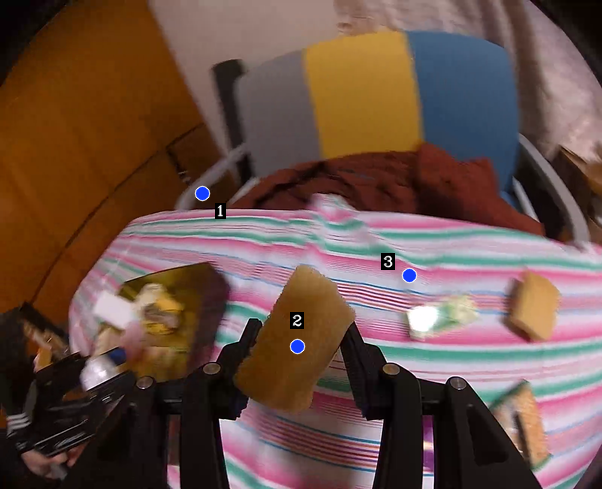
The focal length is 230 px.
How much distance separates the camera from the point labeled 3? Approx. 0.260m.
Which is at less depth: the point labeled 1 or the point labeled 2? The point labeled 2.
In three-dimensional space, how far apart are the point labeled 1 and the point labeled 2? Approx. 0.884m.
